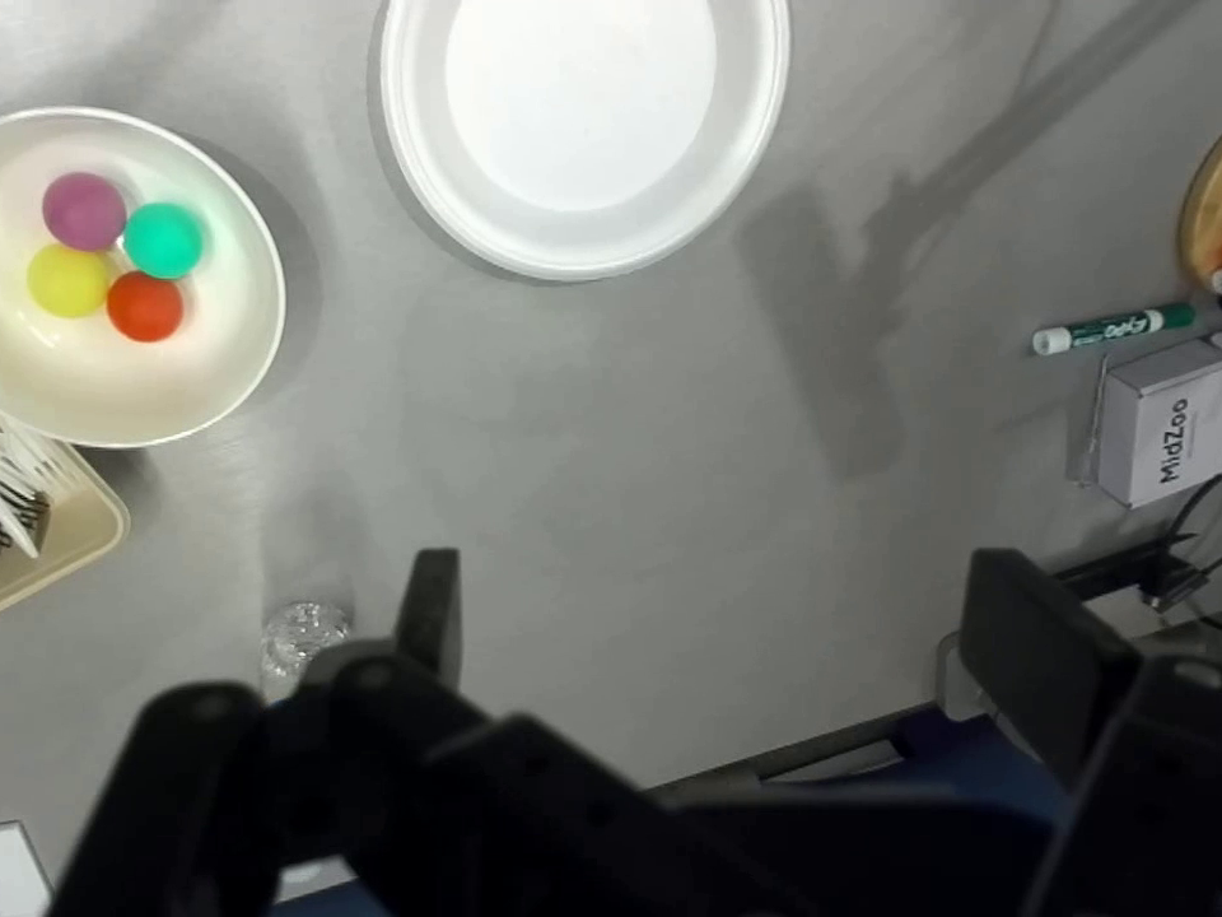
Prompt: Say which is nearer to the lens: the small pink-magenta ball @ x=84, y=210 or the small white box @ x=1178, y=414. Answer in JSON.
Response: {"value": "small pink-magenta ball"}

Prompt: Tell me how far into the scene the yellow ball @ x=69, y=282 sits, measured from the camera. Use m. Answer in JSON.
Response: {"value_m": 0.487}

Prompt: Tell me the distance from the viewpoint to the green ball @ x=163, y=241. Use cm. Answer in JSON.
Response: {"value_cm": 48.0}

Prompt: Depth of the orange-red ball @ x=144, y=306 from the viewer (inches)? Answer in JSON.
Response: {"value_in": 19.6}

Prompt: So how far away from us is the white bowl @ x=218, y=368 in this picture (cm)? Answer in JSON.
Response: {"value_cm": 52.2}

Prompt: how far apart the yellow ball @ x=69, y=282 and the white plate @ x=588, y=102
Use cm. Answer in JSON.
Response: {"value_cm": 29.7}

